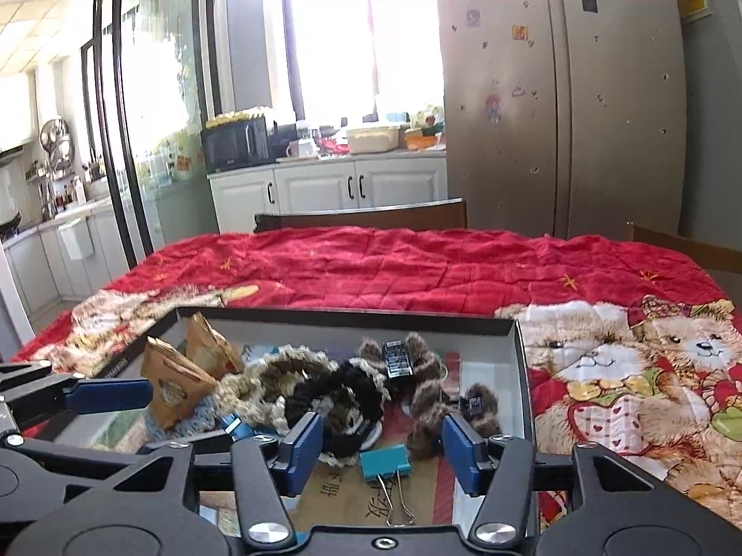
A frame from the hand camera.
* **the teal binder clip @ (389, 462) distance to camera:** 205 millimetres
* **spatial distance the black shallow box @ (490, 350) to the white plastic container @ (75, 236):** 3039 millimetres
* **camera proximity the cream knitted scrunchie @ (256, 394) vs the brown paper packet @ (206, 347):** The cream knitted scrunchie
